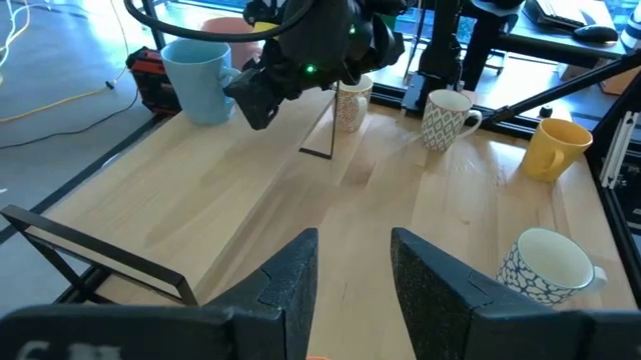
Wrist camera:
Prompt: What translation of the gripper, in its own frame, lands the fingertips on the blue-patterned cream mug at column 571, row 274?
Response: 28.9 centimeters to the right; 18.1 centimeters down; 23.2 centimeters forward

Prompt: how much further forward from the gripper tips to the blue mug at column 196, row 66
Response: 32.7 centimeters

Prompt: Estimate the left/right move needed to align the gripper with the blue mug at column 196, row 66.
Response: 16.8 centimeters to the left

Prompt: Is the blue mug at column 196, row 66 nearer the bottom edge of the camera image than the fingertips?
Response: no

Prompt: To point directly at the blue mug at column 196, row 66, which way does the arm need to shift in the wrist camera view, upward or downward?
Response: up

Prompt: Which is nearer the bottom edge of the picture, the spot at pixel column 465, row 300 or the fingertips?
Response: the spot at pixel column 465, row 300

